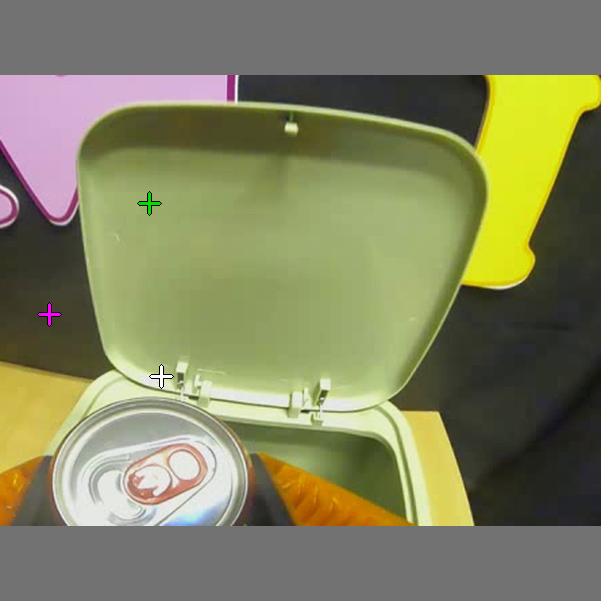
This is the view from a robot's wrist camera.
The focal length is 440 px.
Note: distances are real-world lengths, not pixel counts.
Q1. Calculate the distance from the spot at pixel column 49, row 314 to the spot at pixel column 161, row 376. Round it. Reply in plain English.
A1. Approximately 0.30 m.

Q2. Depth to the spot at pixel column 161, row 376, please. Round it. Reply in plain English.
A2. 0.26 m from the camera.

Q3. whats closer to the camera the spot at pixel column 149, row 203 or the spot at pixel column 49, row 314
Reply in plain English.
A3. Pretty sure it's the spot at pixel column 149, row 203.

